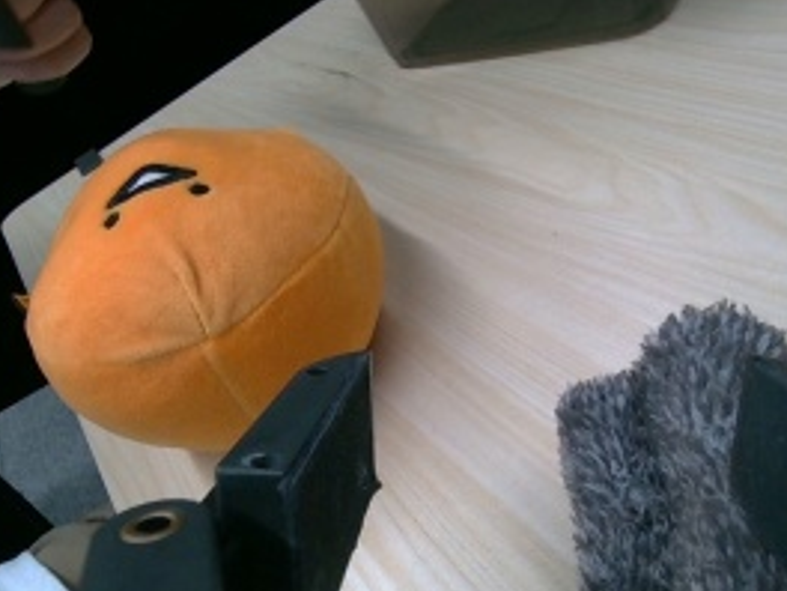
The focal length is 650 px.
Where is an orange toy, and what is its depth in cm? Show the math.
Location: (210, 285)
Opposite edges: (55, 386), (344, 174)
Size in the image = √((344 − 55)² + (386 − 174)²) = 358 px
True size ≈ 11.7 cm
Depth = focal length × true size ÷ size in the image = 650 × 11.7 ÷ 358 = 21.2 cm
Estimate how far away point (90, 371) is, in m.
0.193
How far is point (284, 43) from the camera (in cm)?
58.7
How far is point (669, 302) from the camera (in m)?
0.228
